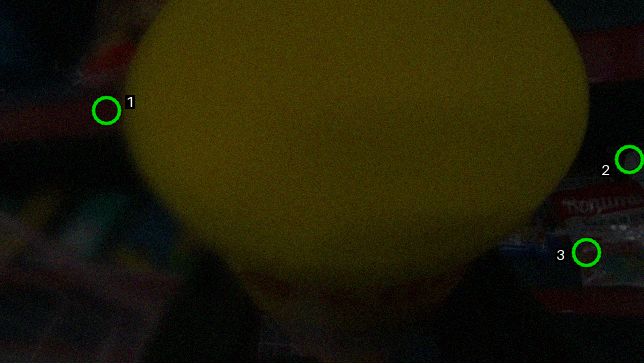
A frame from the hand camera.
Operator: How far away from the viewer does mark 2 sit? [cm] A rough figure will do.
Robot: Approximately 63 cm
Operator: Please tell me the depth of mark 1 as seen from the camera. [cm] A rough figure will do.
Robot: Approximately 43 cm
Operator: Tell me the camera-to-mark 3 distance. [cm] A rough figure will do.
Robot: Approximately 59 cm
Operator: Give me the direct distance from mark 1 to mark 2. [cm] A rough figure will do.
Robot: Approximately 77 cm
